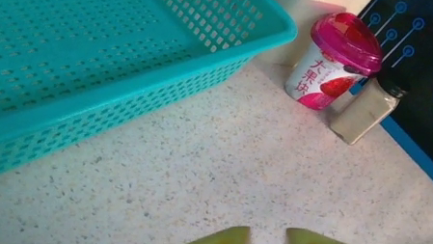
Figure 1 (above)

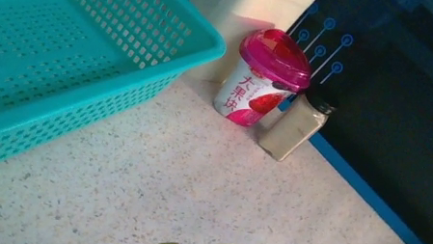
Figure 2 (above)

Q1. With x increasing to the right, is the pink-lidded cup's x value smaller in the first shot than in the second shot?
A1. no

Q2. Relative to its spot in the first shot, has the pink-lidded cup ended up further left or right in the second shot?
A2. left

